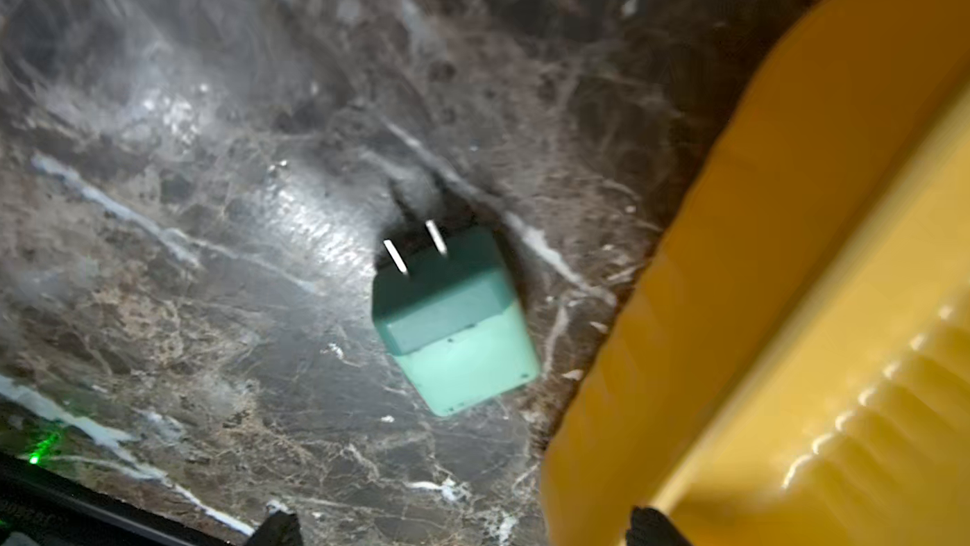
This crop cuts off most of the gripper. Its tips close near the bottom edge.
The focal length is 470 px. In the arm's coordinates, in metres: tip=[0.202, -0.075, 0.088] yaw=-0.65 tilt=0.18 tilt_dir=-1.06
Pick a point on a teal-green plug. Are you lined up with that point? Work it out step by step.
Teal-green plug: at (448, 316)
Going straight down, the gripper lands at: (430, 353)
Gap right in the picture: about 0.006 m
Gap up in the picture: about 0.012 m
Picture right, in the arm's axes = (cos(yaw), sin(yaw)) = (cos(-0.65), sin(-0.65)) = (0.796, -0.605)
Picture up, in the arm's axes = (-sin(yaw), cos(yaw)) = (0.605, 0.796)
Move = gap right * picture right + gap up * picture up = 0.006 * (0.796, -0.605) + 0.012 * (0.605, 0.796) = (0.012, 0.006) m
New position = tip + move = (0.202, -0.075) + (0.012, 0.006) = (0.214, -0.069) m
Length of the move = sqrt(0.012^2 + 0.006^2) = 0.013 m
Lined up (within 0.02 m)? 0.013 < 0.02, so yes
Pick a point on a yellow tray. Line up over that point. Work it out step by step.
Yellow tray: at (860, 385)
Going straight down, the gripper lands at: (430, 353)
Gap right in the picture: about 0.194 m
Gap up in the picture: about -0.061 m
Picture right, in the arm's axes = (cos(yaw), sin(yaw)) = (cos(-0.65), sin(-0.65)) = (0.796, -0.605)
Picture up, in the arm's axes = (-sin(yaw), cos(yaw)) = (0.605, 0.796)
Move = gap right * picture right + gap up * picture up = 0.194 * (0.796, -0.605) + (-0.061) * (0.605, 0.796) = (0.118, -0.166) m
New position = tip + move = (0.202, -0.075) + (0.118, -0.166) = (0.320, -0.241) m
Length of the move = sqrt(0.118^2 + (-0.166)^2) = 0.204 m
Lined up to begin with (within 0.02 m)? 0.204 >= 0.02, so no
